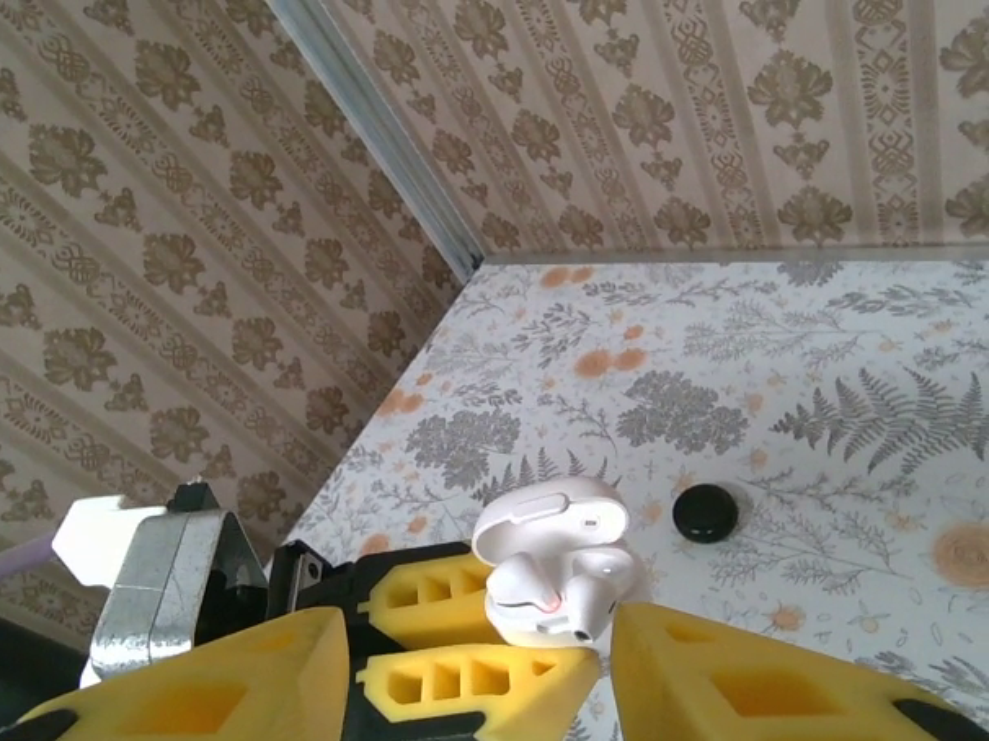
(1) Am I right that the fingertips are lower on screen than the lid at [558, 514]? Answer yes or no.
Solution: Yes.
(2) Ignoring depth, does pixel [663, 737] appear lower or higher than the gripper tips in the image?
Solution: Pixel [663, 737] is lower in the image.
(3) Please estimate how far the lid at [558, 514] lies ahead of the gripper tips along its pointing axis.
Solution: I'd say 2.9 in.
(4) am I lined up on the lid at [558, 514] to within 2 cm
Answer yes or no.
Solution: No.
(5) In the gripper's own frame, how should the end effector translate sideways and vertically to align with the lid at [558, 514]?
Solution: Move the gripper 0.9 in to the right and 1.3 in down.
